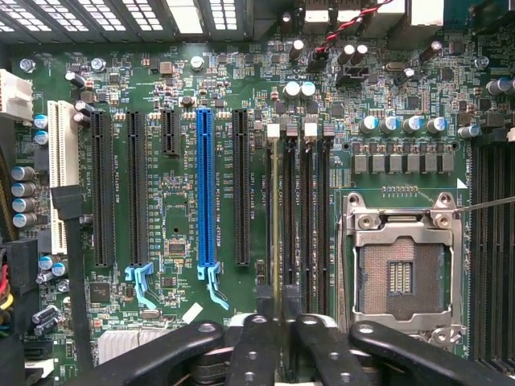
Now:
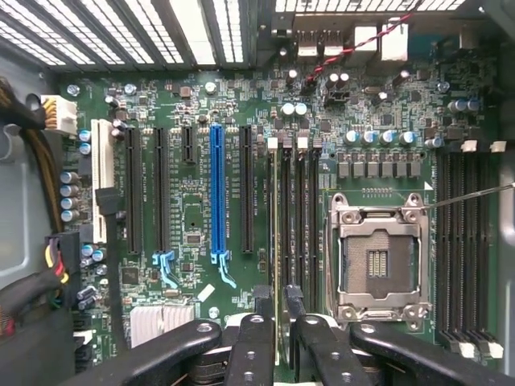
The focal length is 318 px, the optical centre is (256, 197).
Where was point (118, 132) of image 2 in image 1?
[82, 117]
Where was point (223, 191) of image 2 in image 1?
[212, 190]
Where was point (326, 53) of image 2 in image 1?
[339, 19]
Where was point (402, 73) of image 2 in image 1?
[433, 45]
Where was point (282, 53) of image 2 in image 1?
[285, 19]
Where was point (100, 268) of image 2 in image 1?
[62, 284]
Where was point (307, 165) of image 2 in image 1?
[316, 158]
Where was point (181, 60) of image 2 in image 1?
[160, 27]
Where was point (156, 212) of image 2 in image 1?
[130, 216]
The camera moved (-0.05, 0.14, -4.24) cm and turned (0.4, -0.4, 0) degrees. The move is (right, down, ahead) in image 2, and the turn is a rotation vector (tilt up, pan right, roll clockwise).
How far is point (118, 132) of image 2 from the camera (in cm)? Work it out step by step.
Match in image 1: (82, 117)
Lens distortion: small
With the camera's turn undone = (82, 117) rotated by (-0.4, 0.4, 0) degrees = (85, 120)
Disparity in x = 85 − 118 = -33 px
Pixels from centre = 85 − 256 = -171 px
Depth = (focal length × move right − pixels from centre × move ahead) ÷ disparity = (318 × (-0.05) − (-171) × (-4.24)) ÷ (-33) = (-15.9 − 725.04) ÷ (-33) = -740.94 ÷ (-33) = 22.5 cm
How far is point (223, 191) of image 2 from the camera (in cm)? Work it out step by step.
Match in image 1: (212, 190)
Lens distortion: small
With the camera's turn undone = (212, 190) rotated by (-0.4, 0.4, 0) degrees = (214, 192)
Disparity in x = 214 − 223 = -9 px, too small to triangulate
Depth by eye ≈ 23.0 cm
